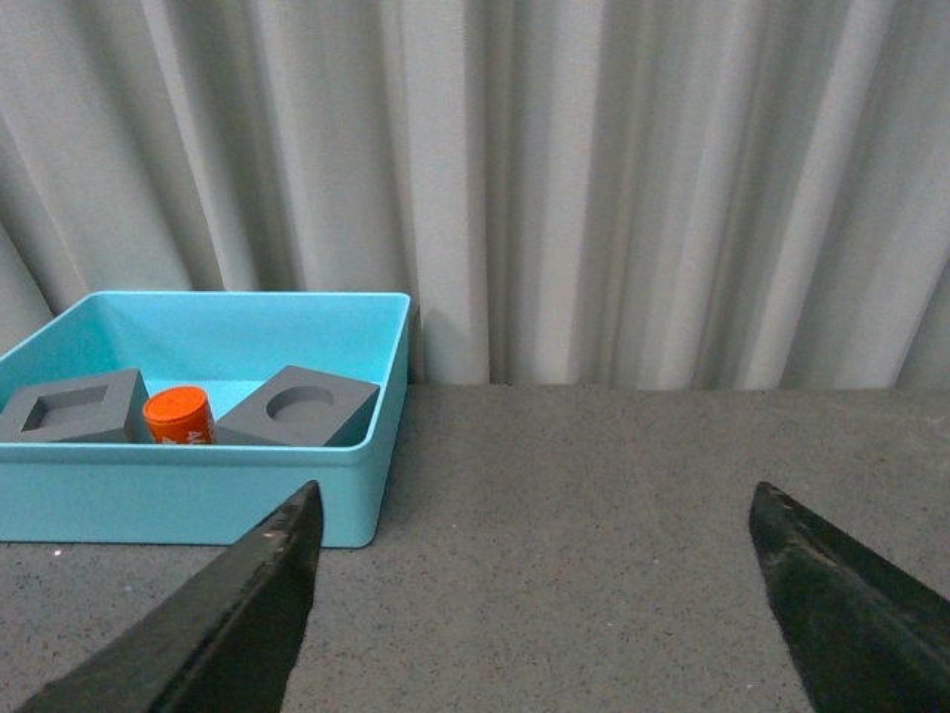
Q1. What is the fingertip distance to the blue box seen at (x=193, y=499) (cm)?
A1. 36.5 cm

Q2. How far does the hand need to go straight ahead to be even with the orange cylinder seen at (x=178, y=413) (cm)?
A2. 28.1 cm

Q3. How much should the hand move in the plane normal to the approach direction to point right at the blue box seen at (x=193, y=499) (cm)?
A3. left by 20.0 cm / down by 21.0 cm

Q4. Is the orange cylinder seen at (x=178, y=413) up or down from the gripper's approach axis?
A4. down

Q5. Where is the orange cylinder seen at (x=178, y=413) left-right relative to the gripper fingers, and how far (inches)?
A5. left by 9.0 in

